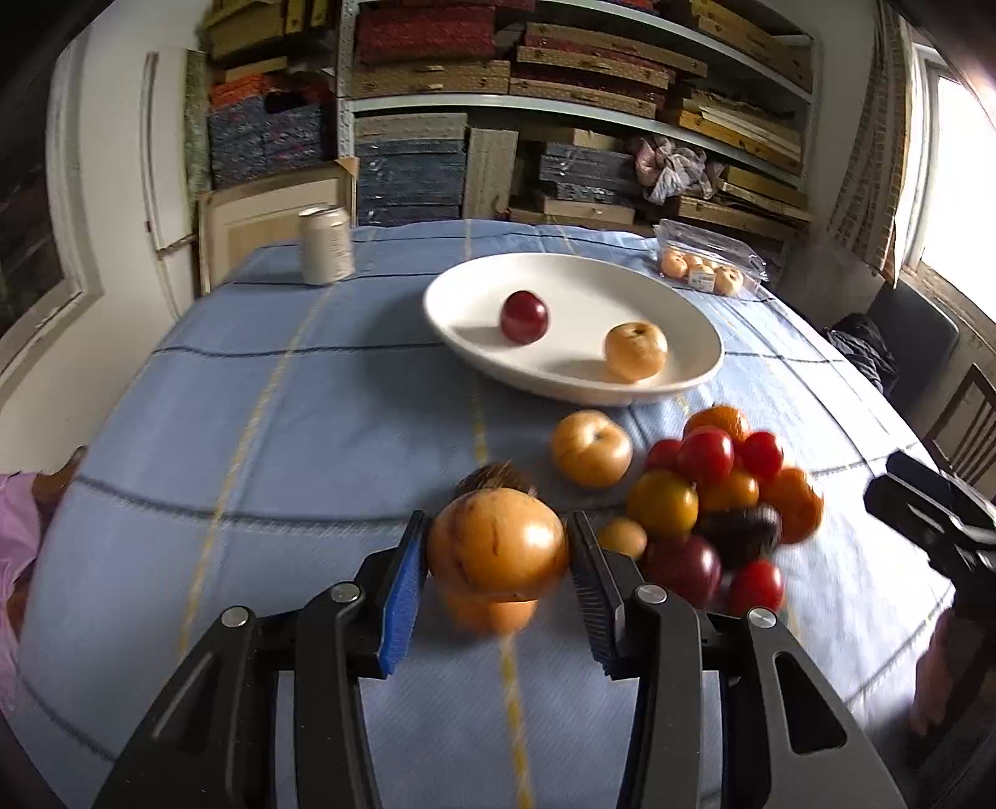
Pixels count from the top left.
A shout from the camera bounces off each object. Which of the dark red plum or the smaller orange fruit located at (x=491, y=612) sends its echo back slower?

the dark red plum

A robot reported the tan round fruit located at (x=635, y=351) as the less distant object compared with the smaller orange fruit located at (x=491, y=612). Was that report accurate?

no

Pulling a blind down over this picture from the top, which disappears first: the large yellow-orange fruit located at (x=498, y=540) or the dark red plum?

the dark red plum

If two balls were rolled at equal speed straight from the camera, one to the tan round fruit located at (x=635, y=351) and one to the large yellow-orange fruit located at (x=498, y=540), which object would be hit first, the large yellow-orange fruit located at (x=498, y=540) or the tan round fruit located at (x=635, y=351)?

the large yellow-orange fruit

